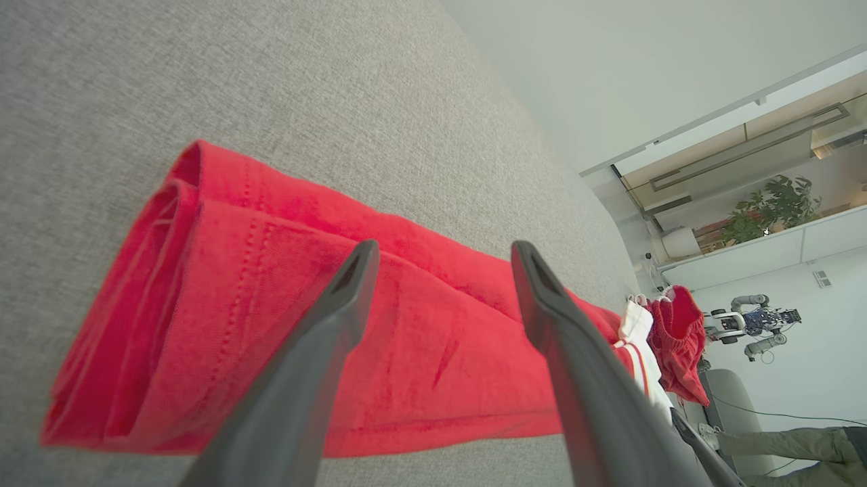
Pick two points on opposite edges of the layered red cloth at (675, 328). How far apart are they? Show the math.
Physical span ≈ 15.5 cm
Opposite edges: (673, 286), (679, 395)
Apparent span = √((679 − 673)² + (395 − 286)²) = 109 px
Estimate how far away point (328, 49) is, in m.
0.171
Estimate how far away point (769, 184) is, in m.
3.213
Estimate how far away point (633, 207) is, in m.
3.508
